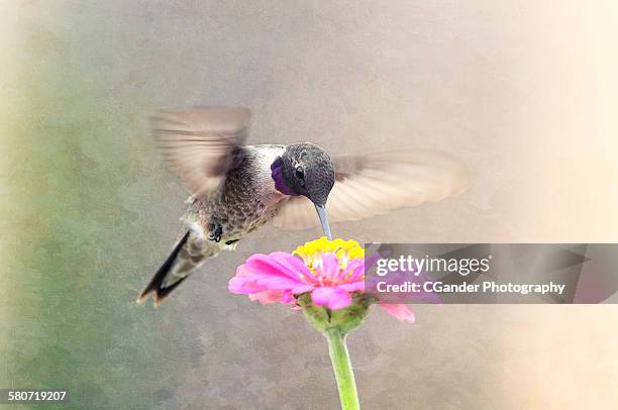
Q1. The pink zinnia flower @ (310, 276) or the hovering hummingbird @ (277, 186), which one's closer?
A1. the pink zinnia flower

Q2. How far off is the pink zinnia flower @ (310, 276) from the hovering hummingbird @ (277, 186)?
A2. 9.5 centimeters

